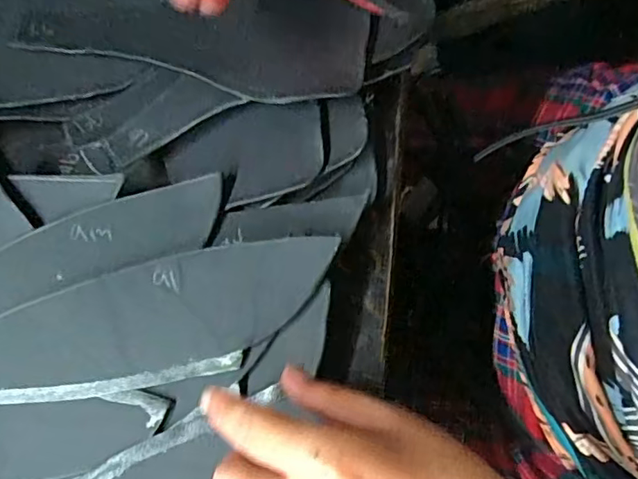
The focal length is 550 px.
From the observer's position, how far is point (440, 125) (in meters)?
0.537

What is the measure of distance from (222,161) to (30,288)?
13.0 centimetres

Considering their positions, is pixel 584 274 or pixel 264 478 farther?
pixel 584 274

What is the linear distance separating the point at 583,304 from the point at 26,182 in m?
0.340

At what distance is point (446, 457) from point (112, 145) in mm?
267

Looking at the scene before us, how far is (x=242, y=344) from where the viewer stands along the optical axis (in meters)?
0.309

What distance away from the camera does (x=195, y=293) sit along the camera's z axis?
31.7 centimetres

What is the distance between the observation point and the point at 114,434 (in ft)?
1.000

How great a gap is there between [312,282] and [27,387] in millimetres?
168

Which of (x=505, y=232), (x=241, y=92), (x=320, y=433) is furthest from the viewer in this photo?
(x=505, y=232)

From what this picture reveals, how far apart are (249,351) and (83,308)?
3.79 inches

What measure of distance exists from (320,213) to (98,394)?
0.528 ft

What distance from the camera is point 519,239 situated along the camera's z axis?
0.388 meters

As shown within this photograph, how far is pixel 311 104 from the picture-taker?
334mm

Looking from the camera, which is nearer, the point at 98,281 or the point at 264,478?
the point at 264,478

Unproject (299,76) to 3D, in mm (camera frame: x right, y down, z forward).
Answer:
(-9, -93, 336)

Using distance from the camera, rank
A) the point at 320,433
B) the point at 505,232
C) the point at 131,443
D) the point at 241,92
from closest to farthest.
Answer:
the point at 320,433, the point at 131,443, the point at 241,92, the point at 505,232

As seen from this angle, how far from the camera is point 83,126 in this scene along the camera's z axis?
14.49 inches

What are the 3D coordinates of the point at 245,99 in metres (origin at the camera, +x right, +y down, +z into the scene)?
(-0.041, -0.080, 0.339)

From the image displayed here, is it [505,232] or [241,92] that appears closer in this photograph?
[241,92]

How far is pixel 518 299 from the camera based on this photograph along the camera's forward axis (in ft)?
1.226

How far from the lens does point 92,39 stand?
0.374 meters

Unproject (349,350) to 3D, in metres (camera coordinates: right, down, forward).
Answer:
(0.020, 0.070, 0.330)
